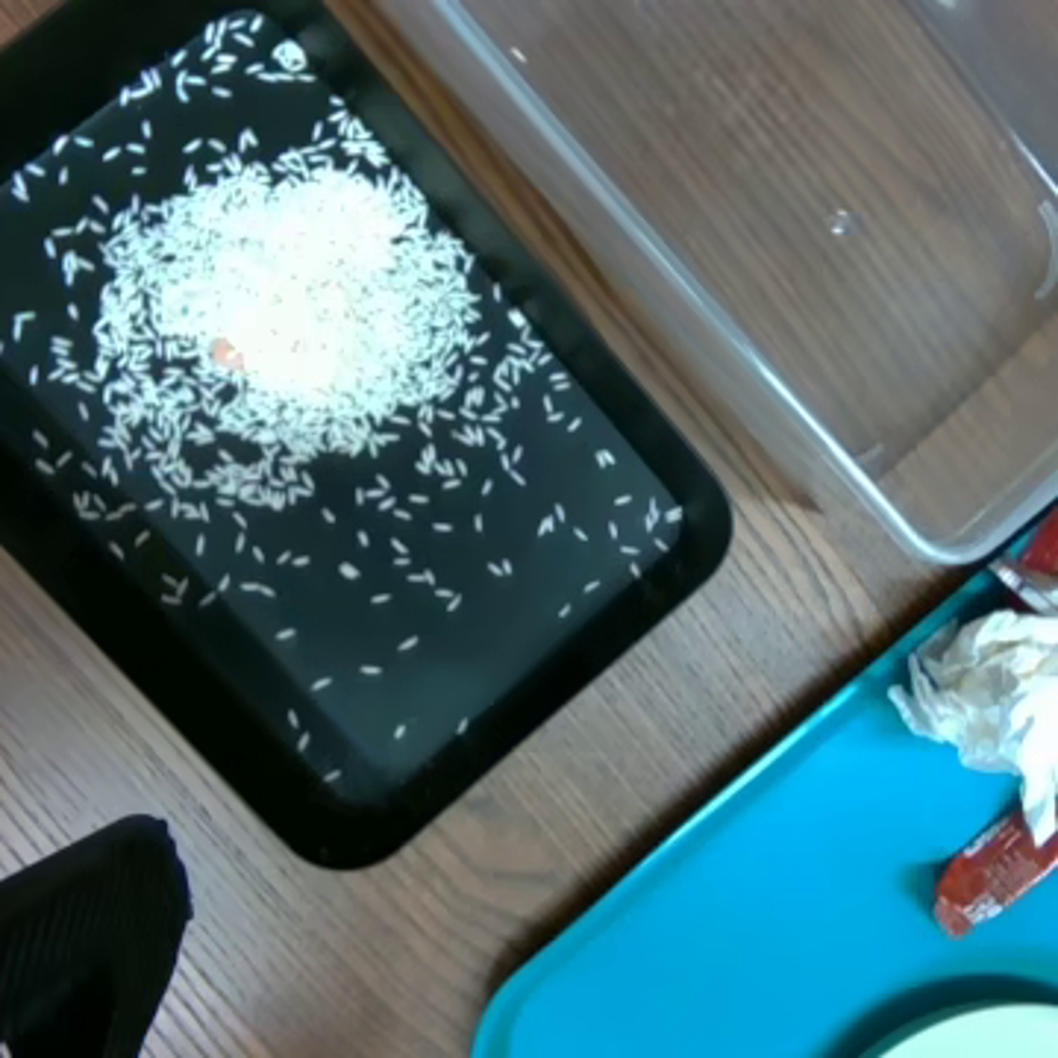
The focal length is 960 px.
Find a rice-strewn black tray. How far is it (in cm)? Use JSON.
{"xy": [357, 621], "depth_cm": 34.7}
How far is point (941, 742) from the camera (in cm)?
34.8
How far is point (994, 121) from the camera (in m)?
0.38
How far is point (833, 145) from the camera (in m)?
0.37
